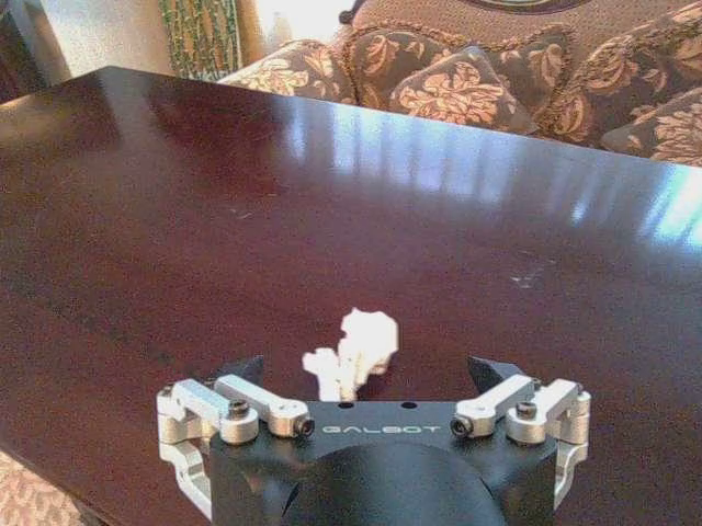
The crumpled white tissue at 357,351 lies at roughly 0.229 m from the camera.
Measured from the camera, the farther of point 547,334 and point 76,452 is point 547,334.
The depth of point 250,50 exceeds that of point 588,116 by 1.223 m.
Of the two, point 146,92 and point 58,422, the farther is point 146,92.
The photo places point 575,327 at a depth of 0.257 m.
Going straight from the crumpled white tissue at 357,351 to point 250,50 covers 2.590 m.
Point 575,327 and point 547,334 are 0.020 m apart.
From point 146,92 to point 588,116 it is 1.157 m.
